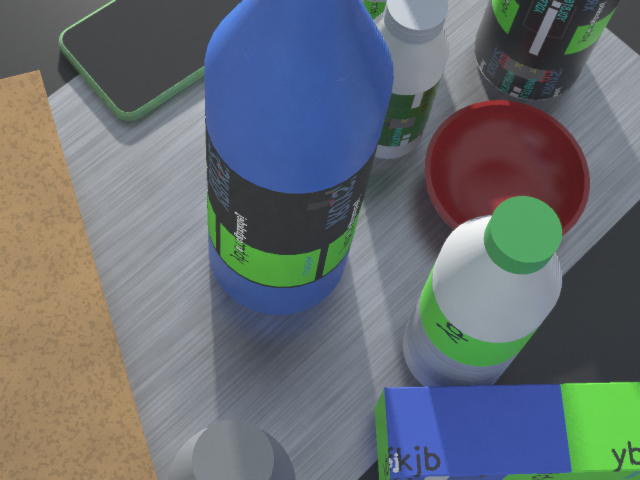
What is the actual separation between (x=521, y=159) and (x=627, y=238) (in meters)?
0.074

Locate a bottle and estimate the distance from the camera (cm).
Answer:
(485, 295), 49.4 cm

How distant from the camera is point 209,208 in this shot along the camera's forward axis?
1.818 ft

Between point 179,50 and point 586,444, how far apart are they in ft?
1.035

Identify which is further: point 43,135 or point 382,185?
point 382,185

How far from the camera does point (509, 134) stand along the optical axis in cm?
65.9

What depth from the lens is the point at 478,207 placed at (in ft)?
2.116

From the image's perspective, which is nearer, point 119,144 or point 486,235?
point 486,235

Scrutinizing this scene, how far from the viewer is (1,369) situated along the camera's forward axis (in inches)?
20.33

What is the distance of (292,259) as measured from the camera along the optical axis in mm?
543

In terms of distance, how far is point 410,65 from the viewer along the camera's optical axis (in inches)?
22.58

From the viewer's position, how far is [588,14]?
0.597 metres

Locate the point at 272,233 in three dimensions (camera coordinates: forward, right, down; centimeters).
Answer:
(51.7, -2.1, -0.3)

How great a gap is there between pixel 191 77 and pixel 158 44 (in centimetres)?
2.9

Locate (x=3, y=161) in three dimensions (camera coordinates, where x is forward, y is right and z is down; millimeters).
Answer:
(557, -154, -38)

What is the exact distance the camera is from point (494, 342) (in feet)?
1.701

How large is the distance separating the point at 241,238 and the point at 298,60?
13.9 cm

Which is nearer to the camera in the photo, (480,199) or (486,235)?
(486,235)
